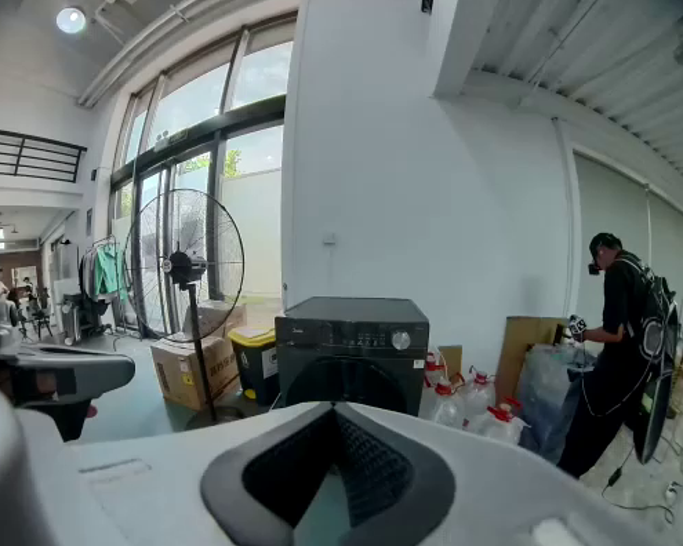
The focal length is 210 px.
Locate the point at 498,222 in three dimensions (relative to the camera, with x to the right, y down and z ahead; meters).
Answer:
(1.108, -0.383, 1.283)

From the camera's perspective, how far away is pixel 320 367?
29.28 inches

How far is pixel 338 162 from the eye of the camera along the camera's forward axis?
57.35 inches

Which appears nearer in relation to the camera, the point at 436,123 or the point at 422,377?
the point at 422,377

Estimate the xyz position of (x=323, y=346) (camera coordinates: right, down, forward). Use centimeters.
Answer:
(-6.7, 27.3, 73.6)

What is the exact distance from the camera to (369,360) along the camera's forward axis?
2.312 feet

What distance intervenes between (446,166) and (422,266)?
738 millimetres

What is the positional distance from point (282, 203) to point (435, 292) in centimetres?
129.9

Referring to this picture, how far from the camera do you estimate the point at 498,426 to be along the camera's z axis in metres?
0.657

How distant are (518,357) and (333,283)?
155.5 cm

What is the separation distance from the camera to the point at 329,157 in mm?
1467

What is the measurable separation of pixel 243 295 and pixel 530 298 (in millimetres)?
2532

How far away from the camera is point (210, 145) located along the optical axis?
77.94 inches

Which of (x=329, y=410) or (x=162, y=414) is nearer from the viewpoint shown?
(x=329, y=410)

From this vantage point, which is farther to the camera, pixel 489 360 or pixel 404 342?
pixel 489 360

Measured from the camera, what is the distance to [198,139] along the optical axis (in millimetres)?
1948

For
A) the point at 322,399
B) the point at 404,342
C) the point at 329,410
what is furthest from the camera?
the point at 322,399

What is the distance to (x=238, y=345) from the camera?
4.405ft

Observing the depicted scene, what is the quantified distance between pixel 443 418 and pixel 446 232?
1137mm

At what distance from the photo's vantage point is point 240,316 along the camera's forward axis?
167.6 cm

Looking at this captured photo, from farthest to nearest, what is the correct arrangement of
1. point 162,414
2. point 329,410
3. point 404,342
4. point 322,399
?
1. point 162,414
2. point 322,399
3. point 404,342
4. point 329,410

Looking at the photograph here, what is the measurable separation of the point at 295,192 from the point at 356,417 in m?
1.631

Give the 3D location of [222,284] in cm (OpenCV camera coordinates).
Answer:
(-116.4, 9.4, 187.7)
